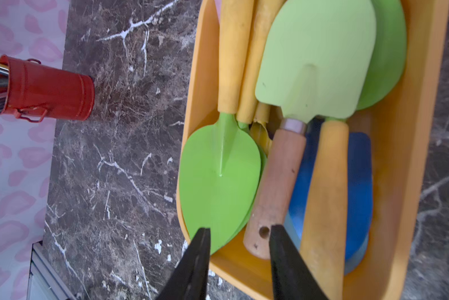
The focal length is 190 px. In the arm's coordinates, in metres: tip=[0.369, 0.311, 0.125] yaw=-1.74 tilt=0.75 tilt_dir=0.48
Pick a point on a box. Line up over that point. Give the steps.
Box: at (426, 107)
Where the gripper would land: (263, 218)
Error right in the image ≈ 0.086 m
Error up in the image ≈ 0.061 m
Image right, in the arm's axes = (cos(yaw), sin(yaw)) = (cos(-1.74), sin(-1.74)) = (-0.168, -0.986)
Image up, in the arm's axes = (-sin(yaw), cos(yaw)) = (0.986, -0.168)
Move = error right * image right + error up * image up = 0.086 * (-0.168, -0.986) + 0.061 * (0.986, -0.168) = (0.046, -0.095) m
Goal = tip + move = (0.369, 0.311) + (0.046, -0.095) = (0.415, 0.216) m
Distance to move = sqrt(0.046^2 + (-0.095)^2) = 0.106 m
Lined up before the move (within 0.02 m)? 0.106 >= 0.02, so no
